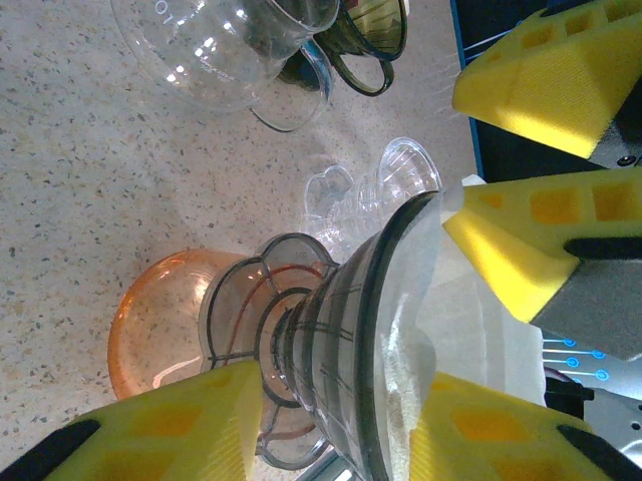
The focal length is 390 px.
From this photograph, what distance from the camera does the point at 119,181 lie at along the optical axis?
20.9 cm

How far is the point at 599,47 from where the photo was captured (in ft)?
0.396

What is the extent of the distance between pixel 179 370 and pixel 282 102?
8.35 inches

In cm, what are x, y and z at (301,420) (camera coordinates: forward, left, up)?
(15.5, 0.8, -7.2)

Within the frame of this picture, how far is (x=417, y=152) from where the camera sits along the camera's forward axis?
0.307 metres

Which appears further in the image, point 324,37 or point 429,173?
point 429,173

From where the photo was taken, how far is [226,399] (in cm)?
7.0

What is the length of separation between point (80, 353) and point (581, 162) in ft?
2.318

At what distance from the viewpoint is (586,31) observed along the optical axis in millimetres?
124

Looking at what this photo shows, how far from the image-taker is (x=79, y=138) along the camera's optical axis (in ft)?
0.643

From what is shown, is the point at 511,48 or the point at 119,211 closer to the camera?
the point at 511,48

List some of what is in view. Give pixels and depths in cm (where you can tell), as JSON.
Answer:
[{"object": "white coffee filter", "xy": [471, 336]}, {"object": "orange cup", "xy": [162, 327], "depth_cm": 21.8}, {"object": "pitcher", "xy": [221, 49], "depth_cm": 21.1}, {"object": "dark green cup", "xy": [371, 30], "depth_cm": 31.8}, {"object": "clear dripper", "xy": [336, 311]}]

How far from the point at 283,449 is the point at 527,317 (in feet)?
0.336

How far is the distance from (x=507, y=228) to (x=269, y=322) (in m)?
0.096

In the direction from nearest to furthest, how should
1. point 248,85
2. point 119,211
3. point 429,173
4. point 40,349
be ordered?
point 40,349 → point 119,211 → point 248,85 → point 429,173

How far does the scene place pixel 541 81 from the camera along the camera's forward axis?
5.23 inches

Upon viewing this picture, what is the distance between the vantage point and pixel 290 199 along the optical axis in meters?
0.308

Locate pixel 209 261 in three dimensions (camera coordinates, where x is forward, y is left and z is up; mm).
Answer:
(243, 70, -13)
